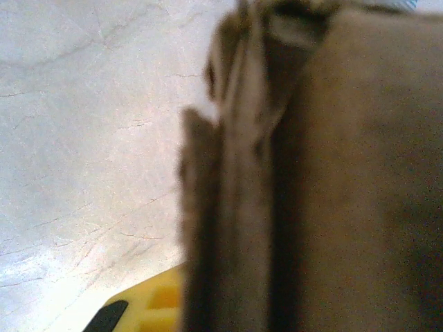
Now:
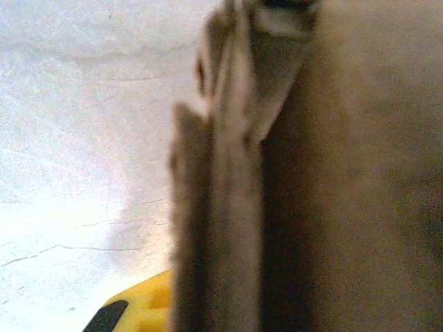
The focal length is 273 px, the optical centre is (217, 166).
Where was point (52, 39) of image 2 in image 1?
out of view
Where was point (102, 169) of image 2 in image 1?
out of view
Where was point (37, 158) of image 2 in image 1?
out of view
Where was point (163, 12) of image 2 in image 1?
[17, 26]
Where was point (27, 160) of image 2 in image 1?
out of view
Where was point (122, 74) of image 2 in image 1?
out of view
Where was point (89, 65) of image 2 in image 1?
out of view
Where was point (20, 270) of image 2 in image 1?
out of view
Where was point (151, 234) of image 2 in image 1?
[54, 257]
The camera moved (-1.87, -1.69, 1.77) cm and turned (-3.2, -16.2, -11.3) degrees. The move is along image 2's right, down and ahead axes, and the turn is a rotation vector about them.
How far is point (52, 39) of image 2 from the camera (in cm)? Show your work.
Same point in image 1: out of view, so can't triangulate
Depth ~ 13.3 cm
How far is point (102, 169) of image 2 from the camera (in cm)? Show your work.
Same point in image 1: out of view, so can't triangulate
Depth ~ 17.4 cm
